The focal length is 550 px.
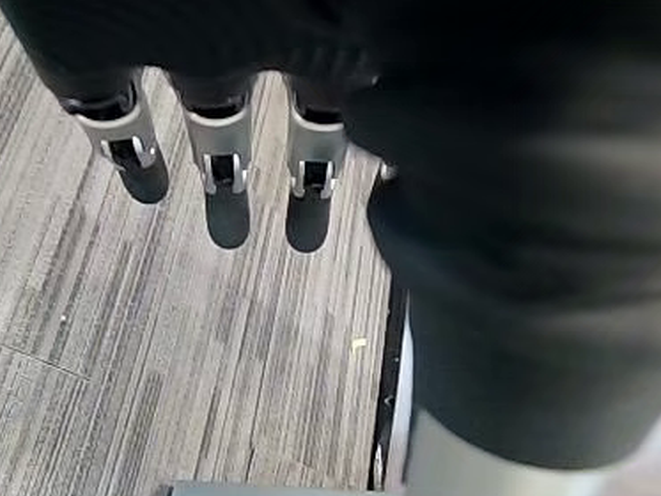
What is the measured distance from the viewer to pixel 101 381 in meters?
0.642

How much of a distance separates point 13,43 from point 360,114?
2.438 feet

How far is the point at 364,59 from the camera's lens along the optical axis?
0.065 metres

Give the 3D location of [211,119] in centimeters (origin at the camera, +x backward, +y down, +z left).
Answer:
(-14.2, -3.1, 3.0)

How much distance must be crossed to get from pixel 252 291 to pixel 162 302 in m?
0.188

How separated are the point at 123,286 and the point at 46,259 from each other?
0.343 feet

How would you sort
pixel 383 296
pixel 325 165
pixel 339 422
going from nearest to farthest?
pixel 325 165
pixel 339 422
pixel 383 296

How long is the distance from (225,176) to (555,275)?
132 mm

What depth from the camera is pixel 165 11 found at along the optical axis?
0.229 ft

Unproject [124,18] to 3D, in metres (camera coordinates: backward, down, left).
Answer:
(-0.071, -0.028, 0.025)

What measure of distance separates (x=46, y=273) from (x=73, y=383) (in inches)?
5.20

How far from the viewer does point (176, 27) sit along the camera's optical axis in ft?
0.237

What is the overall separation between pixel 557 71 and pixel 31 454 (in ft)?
2.138

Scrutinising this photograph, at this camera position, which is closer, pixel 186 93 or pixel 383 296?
pixel 186 93

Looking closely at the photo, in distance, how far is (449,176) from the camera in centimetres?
5.8

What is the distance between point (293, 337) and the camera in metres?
0.955

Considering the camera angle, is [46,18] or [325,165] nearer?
[46,18]

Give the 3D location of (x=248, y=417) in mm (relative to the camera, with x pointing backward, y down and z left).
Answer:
(-830, 264, 127)

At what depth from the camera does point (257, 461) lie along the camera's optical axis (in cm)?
82.0

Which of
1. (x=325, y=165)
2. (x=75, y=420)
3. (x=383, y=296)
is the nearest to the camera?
(x=325, y=165)

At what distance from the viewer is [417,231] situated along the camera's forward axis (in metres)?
0.062

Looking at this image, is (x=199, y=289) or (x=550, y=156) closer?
(x=550, y=156)

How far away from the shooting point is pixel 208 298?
821 millimetres
